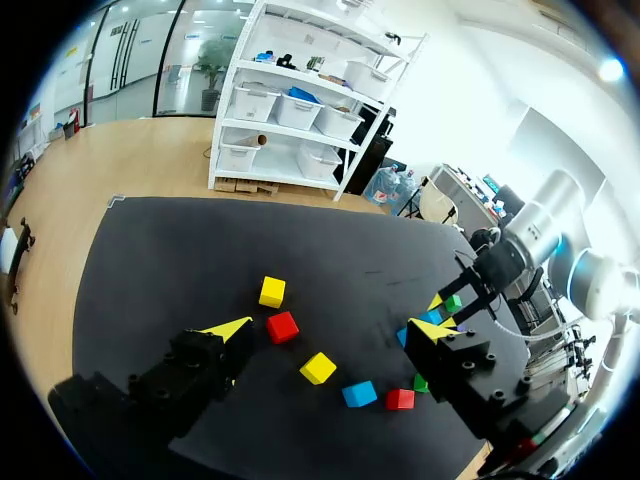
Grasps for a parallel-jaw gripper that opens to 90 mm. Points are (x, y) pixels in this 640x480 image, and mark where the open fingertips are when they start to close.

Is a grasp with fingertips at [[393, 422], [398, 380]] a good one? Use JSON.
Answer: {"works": true}

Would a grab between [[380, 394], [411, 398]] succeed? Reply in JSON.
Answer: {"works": true}

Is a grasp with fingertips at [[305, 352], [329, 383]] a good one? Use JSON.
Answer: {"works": true}

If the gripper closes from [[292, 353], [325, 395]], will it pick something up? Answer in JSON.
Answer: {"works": true}

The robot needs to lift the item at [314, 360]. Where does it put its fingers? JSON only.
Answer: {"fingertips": [[301, 355], [328, 383]]}

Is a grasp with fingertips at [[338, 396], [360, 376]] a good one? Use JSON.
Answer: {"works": true}

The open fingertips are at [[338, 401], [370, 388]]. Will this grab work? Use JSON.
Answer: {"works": true}

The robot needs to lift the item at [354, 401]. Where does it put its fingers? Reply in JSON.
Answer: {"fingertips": [[343, 419], [360, 369]]}

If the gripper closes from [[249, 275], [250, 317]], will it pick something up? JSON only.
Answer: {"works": false, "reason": "slips"}

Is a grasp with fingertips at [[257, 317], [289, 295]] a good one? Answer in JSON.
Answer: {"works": false, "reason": "slips"}

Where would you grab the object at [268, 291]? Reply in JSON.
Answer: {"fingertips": [[253, 291], [287, 300]]}

